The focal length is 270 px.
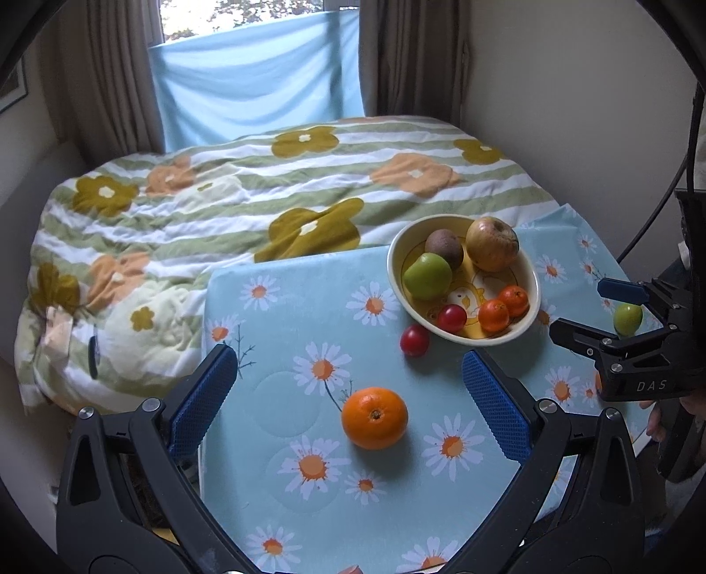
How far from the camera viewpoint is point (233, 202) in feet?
2.528

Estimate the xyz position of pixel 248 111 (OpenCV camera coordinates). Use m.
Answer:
(-0.549, -0.850, 1.208)

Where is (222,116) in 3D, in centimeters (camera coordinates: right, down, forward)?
(-69.4, -82.4, 117.8)

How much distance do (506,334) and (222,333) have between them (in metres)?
0.325

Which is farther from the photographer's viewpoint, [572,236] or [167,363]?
[167,363]

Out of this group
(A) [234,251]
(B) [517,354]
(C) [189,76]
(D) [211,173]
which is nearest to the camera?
(B) [517,354]

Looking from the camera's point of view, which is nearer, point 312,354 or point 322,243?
point 312,354

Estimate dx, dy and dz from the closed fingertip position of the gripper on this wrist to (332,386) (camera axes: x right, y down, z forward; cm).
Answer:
(-1.8, 8.3, 12.5)

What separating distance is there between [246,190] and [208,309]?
1.976 feet

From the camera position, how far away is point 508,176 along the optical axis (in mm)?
793

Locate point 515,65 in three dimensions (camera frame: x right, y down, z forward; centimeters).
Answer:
(71.8, -89.3, 76.7)

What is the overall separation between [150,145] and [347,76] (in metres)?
1.145

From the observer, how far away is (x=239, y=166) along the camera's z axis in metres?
0.878

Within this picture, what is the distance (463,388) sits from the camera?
0.246 meters

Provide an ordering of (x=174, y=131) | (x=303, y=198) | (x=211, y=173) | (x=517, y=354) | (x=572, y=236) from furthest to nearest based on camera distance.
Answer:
(x=174, y=131) > (x=211, y=173) > (x=303, y=198) > (x=572, y=236) > (x=517, y=354)

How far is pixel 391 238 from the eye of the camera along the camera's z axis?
64.2 cm

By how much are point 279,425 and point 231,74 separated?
4.944 ft

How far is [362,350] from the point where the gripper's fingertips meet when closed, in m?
0.160

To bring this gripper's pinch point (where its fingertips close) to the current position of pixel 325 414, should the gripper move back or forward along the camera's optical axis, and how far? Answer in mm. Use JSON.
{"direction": "forward", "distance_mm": 106}

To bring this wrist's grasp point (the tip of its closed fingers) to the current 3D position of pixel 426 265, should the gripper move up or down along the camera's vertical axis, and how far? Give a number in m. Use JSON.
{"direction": "up", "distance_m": 0.039}

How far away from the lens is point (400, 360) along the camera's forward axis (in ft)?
0.894

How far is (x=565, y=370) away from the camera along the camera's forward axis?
240mm

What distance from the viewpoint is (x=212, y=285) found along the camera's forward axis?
333 mm

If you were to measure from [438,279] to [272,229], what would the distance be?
518 millimetres

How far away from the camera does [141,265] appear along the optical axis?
619 millimetres

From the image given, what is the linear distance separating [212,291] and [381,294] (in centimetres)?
22.1
